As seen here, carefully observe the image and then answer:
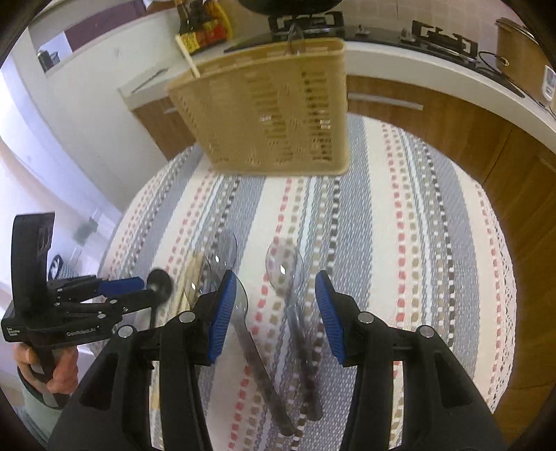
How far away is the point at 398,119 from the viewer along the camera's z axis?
12.56 inches

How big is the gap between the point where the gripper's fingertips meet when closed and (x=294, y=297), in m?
0.060

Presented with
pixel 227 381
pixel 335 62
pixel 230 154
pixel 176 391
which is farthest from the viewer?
pixel 230 154

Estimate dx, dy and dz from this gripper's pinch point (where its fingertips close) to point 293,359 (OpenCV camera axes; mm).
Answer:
(12, 75, 23)

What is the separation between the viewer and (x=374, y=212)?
20.3 cm

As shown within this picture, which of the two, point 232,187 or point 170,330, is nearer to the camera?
point 170,330

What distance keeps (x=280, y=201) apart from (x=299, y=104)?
0.107 m

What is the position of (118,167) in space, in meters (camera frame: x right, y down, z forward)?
(-0.488, -0.179, 0.508)

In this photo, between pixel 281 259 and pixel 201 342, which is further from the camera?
pixel 281 259

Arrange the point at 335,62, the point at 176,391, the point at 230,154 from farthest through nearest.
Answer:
1. the point at 230,154
2. the point at 335,62
3. the point at 176,391

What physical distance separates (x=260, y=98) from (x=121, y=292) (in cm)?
25.0

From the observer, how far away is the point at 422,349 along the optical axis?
0.174 feet

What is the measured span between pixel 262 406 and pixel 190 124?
0.980 feet

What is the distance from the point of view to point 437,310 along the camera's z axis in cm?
13.9

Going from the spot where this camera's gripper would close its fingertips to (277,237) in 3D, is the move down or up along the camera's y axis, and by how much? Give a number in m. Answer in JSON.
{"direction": "up", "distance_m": 0.024}

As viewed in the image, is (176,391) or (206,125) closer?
(176,391)

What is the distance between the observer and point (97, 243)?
709 millimetres

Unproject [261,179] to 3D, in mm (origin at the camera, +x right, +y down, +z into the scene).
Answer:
(-19, -57, 262)

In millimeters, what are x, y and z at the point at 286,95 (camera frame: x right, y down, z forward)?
(9, -113, 161)

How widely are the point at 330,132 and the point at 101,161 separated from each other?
2.045 ft

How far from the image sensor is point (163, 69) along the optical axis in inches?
20.07

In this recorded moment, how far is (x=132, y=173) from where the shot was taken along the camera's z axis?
0.565 metres

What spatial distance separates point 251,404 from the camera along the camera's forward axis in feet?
0.447

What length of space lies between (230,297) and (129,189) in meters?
0.669

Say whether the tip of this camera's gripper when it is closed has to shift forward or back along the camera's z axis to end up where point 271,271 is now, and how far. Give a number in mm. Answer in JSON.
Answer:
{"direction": "forward", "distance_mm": 69}

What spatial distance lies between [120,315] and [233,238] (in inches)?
5.63

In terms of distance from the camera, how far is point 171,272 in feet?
0.733
